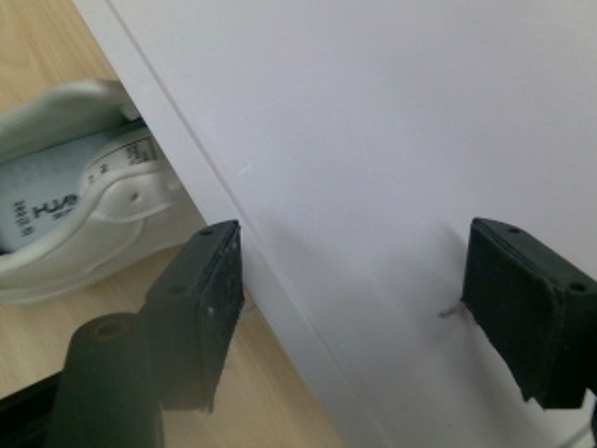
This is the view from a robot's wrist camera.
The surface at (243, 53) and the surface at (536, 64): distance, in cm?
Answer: 9.5
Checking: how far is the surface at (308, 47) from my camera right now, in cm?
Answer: 12.9
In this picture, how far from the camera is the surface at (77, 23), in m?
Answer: 0.336
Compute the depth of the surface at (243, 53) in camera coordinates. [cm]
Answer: 13.0
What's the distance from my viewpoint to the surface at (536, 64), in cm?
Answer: 12.7
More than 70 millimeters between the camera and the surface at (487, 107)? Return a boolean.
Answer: true
